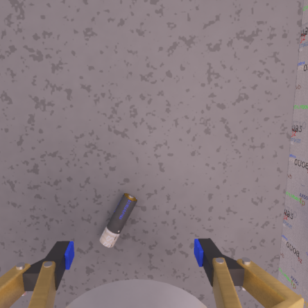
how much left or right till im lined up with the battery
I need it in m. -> 0.014 m left
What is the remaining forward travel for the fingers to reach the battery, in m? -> approx. 0.055 m
